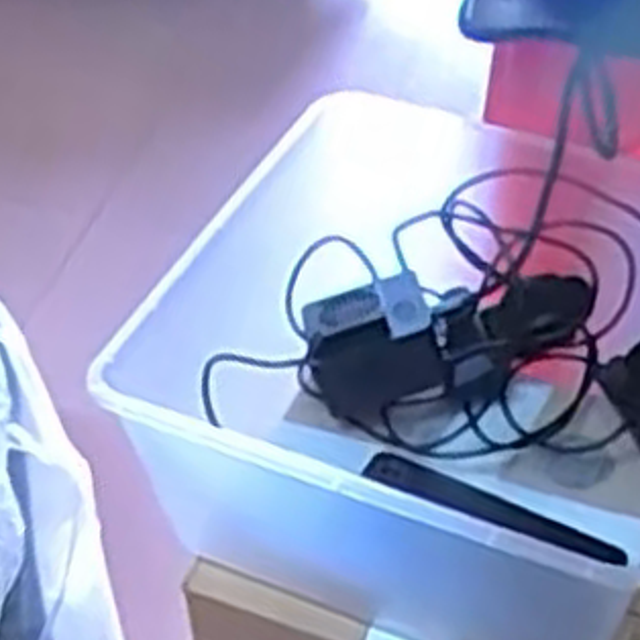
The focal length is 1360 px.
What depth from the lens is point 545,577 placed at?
2.269 ft

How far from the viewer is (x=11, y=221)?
2.210 meters

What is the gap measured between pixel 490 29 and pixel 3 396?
42.4cm

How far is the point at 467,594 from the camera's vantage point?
0.717 metres

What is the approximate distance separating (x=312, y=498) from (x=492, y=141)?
260mm

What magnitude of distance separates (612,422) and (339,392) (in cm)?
16.9

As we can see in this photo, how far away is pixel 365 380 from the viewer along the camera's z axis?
0.847m

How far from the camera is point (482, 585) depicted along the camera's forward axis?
713 mm

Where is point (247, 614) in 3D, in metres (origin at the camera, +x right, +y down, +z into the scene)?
(-0.041, 0.167, 0.764)

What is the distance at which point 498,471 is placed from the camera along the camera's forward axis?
2.742 ft

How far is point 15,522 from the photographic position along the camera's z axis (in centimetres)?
92.3

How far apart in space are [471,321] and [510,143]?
0.116 m

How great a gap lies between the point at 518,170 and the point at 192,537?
0.981ft

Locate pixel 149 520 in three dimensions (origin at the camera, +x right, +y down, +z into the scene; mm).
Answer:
(-243, 287, 1925)

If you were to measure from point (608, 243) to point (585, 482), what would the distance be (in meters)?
0.145

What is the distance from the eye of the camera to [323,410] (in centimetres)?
87.0

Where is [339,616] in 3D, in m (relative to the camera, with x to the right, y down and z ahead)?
(0.011, 0.165, 0.751)

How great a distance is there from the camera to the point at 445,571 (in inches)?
28.25
